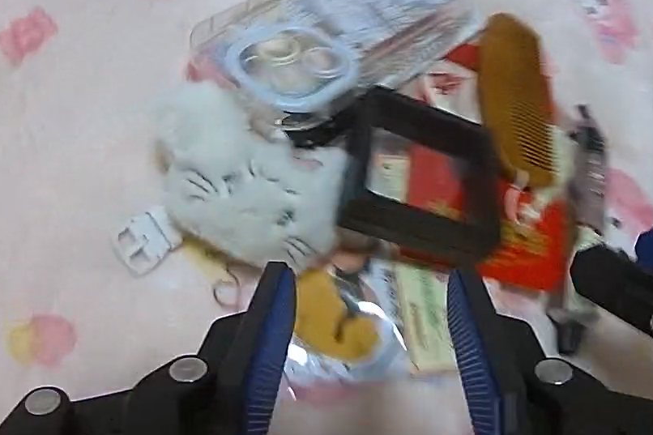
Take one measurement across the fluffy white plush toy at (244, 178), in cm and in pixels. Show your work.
True span ≈ 4.6 cm
Opposite edges: (210, 244), (265, 139)
Span in the image = √((265 - 210)² + (244 - 139)²) = 119 px
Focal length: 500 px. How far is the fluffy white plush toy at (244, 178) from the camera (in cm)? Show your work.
Depth = focal length · true span / span in the image = 500 · 4.6 / 119 = 19.3 cm
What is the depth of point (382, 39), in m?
0.251
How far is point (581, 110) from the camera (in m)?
0.297
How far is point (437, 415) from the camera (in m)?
0.190
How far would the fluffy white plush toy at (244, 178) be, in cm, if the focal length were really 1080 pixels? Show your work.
Depth = focal length · true span / span in the image = 1080 · 4.6 / 119 = 41.7 cm
